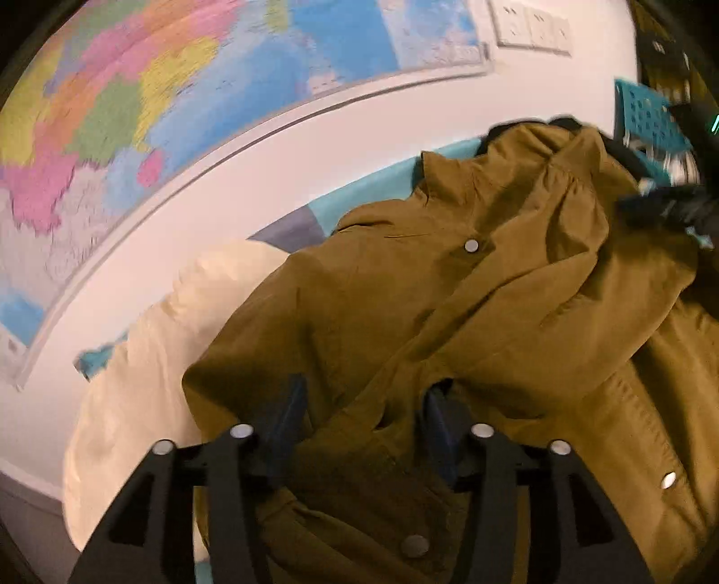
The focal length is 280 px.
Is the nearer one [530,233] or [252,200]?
[530,233]

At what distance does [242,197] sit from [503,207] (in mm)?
274

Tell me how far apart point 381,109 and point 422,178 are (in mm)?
104

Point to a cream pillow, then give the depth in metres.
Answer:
[148, 359], 0.162 metres

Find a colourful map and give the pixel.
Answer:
(179, 90)

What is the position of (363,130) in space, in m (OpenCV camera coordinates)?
(0.004, -0.206, 0.265)

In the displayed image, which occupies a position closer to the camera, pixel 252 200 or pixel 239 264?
pixel 239 264

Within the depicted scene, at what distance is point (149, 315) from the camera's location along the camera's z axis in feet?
0.67

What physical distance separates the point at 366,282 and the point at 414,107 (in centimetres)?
25.7

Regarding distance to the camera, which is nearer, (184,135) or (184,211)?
(184,135)

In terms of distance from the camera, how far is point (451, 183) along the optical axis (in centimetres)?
26.9

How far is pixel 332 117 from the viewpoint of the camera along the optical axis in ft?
0.79

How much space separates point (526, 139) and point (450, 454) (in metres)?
0.34

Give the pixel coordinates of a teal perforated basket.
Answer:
(651, 112)

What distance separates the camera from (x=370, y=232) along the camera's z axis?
21.6 centimetres

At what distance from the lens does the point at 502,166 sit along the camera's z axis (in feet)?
0.81

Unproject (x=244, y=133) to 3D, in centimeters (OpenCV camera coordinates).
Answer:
(-11.5, -17.7, 21.4)

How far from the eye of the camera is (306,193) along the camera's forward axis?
29.4 centimetres

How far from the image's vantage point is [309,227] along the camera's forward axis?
304 mm

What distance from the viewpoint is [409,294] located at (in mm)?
165

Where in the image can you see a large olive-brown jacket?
(449,314)
